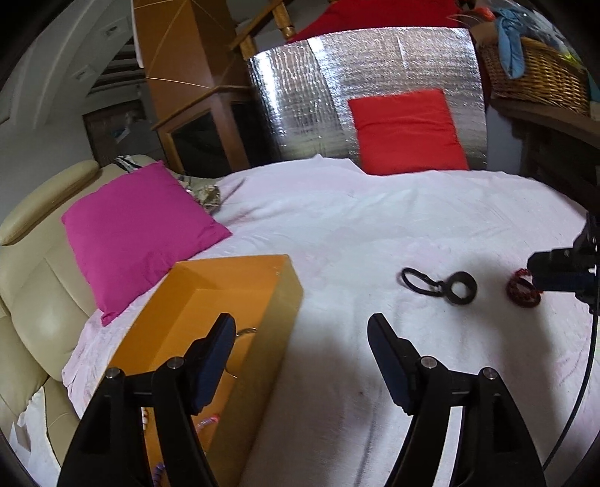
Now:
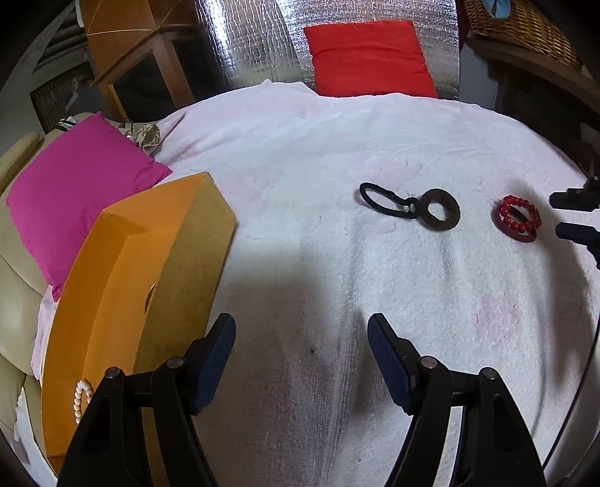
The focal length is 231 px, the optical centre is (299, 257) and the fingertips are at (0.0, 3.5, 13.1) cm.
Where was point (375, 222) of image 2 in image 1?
[412, 300]
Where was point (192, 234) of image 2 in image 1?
[278, 304]
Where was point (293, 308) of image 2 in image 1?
[349, 362]
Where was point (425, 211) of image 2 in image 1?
[449, 291]
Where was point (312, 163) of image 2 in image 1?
[365, 247]
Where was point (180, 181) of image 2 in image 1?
[263, 257]
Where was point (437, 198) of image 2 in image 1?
[460, 279]
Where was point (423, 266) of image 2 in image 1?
[446, 333]
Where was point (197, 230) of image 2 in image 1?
[280, 301]
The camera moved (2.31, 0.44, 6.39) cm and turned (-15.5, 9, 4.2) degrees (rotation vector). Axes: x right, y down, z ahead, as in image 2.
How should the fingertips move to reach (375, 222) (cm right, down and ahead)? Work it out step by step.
In image 1: (412, 300)
Lens distortion: too large to triangulate
Depth ~ 19.5 cm
Right of the camera ~ 6.7 cm
Down from the camera ~ -3.1 cm
From the fingertips = (right, down, depth) - fingertips = (6.7, -3.1, 19.5) - (0.0, 3.5, 13.1) = (6.7, -6.6, 6.4) cm
Is that point where the fingertips would close? no
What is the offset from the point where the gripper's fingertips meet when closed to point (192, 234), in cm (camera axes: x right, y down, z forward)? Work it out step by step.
In image 1: (278, 304)
Lens distortion: too large to triangulate
Depth ~ 15.5 cm
Right of the camera ~ -7.9 cm
Down from the camera ~ -1.6 cm
From the fingertips = (right, down, depth) - fingertips = (-7.9, -1.6, 15.5) - (0.0, 3.5, 13.1) = (-7.9, -5.1, 2.4) cm
Is that point where the fingertips would close? no
